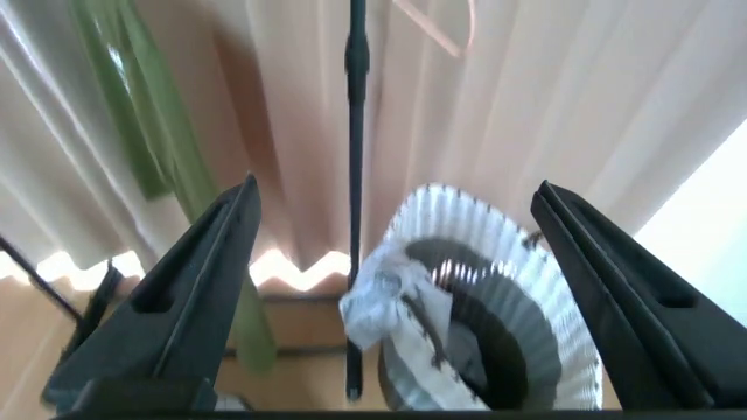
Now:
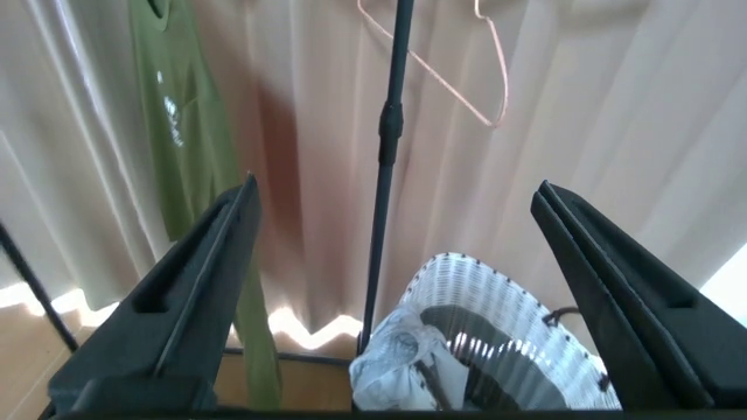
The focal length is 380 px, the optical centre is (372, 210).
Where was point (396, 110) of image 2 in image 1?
[360, 44]
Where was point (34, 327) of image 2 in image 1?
[25, 296]
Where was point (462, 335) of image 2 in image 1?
[447, 262]
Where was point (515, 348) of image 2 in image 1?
[497, 270]
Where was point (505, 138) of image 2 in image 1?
[481, 62]
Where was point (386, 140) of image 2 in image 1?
[354, 78]
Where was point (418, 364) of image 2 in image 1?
[403, 297]
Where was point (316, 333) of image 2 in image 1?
[307, 270]
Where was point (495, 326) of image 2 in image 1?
[477, 252]
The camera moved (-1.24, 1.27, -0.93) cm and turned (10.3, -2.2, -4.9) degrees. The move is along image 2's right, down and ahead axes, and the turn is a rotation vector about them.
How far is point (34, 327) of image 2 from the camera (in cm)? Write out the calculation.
Same point in image 1: (25, 296)
Lens distortion: too large to triangulate
Depth: about 101.0 cm
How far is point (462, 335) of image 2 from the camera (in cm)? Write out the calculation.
Same point in image 1: (447, 262)
Lens distortion: small
Corrected for the turn = (447, 262) rotated by (-10.3, 2.2, 4.9) degrees = (458, 342)
Parallax in y = 342 - 335 = 7 px, too small to triangulate
Depth: about 88.3 cm
